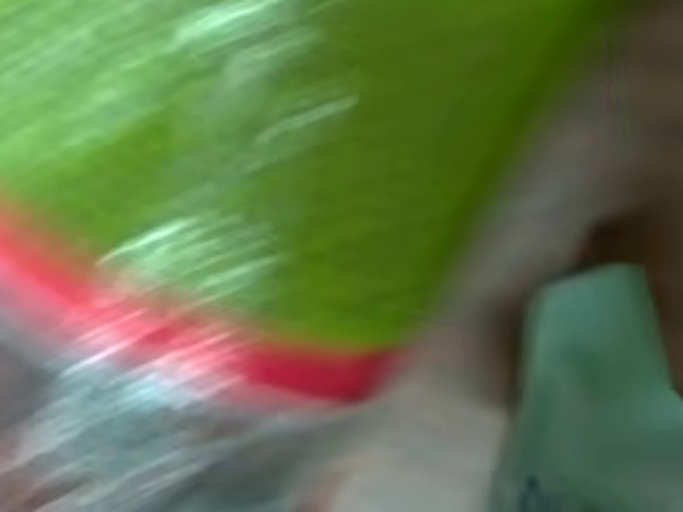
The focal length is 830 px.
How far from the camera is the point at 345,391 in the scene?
9.2 cm

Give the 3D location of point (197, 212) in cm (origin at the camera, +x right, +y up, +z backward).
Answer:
(-1.4, 0.4, -8.7)

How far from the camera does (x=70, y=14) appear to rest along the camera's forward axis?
0.083 m

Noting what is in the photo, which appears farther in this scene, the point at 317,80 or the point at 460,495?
the point at 460,495

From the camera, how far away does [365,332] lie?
9.0 centimetres

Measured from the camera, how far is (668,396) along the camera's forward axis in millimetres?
103

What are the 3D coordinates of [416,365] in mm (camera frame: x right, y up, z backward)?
(11, -16, -117)

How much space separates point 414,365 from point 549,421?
0.069 ft

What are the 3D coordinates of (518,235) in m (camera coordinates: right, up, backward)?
(0.024, 0.003, -0.107)

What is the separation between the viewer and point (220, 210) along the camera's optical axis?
0.283 feet

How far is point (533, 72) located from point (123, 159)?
44 millimetres

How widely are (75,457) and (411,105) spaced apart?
0.186 ft

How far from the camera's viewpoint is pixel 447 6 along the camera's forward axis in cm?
8.1

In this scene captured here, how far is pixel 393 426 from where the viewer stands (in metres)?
0.120

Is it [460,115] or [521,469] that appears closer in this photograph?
[460,115]

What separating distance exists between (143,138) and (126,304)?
1.8 centimetres

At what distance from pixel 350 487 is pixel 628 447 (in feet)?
0.139

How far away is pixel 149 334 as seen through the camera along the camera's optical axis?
0.299ft

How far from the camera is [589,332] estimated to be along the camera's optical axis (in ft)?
0.341

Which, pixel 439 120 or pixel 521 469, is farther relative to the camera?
pixel 521 469

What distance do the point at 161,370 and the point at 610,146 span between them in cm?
6.0
